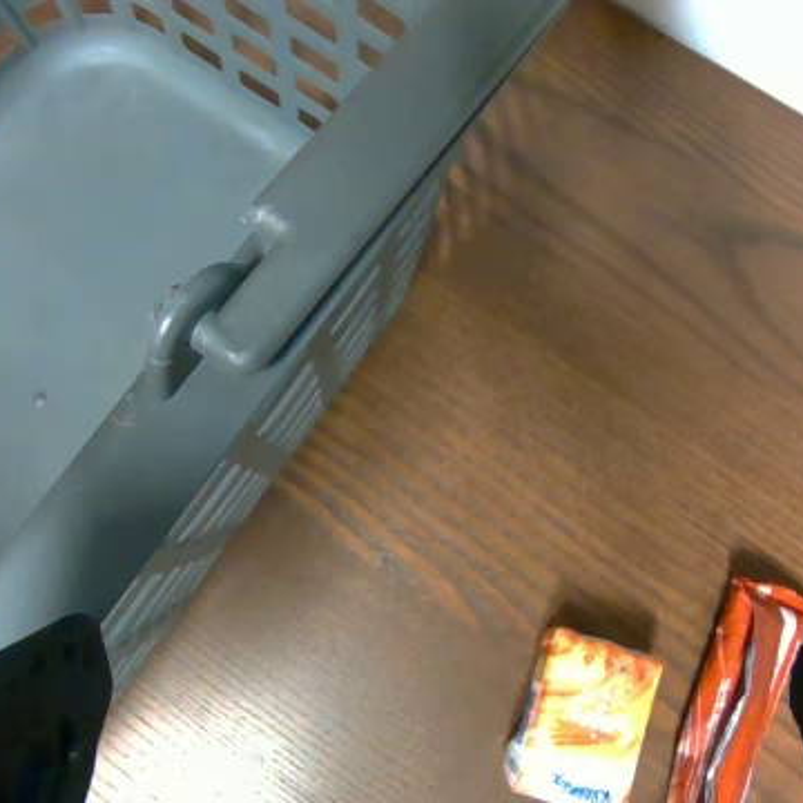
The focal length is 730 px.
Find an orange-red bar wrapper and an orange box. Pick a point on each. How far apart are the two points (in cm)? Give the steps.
Orange-red bar wrapper: at (768, 616), depth ≈ 35.0 cm
Orange box: at (576, 746), depth ≈ 32.2 cm
Gap in the image plane ≈ 11.0 cm
Depth gap = 35.0 − 32.2 = 2.8 cm
Distance = √(gap in the image plane² + depth gap²) = √(11.0² + 2.8²) = 11.4 cm
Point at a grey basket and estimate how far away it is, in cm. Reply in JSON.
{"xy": [5, 157], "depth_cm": 38.6}
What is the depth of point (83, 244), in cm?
37.9
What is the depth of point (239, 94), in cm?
39.4
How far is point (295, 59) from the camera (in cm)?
33.0
